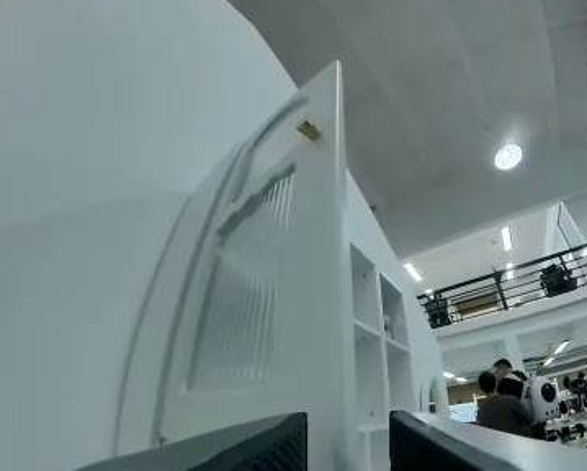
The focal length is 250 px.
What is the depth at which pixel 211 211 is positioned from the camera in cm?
49.3

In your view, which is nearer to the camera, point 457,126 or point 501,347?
point 501,347

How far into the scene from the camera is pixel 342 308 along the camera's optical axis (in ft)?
0.452

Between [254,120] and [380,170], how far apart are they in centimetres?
442.9

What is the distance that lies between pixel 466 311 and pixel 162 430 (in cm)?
523.1

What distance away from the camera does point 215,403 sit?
0.154 m

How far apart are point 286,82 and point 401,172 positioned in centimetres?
393.3

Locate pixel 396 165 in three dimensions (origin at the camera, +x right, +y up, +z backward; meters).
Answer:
(2.103, 1.546, -5.003)

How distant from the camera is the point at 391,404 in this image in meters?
0.856

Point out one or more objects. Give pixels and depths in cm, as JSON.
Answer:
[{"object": "white framed cabinet door", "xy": [255, 264], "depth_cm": 26.3}]

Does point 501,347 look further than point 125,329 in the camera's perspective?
Yes

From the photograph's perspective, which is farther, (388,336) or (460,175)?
(460,175)

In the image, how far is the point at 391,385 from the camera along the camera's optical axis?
2.973ft

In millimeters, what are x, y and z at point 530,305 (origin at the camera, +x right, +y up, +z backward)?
(3930, -970, -2848)

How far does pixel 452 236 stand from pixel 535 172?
2414 millimetres

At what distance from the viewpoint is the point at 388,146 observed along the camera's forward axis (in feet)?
15.737

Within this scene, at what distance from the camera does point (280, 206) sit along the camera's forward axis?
0.914 feet

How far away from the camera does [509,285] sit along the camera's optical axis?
359.7 centimetres
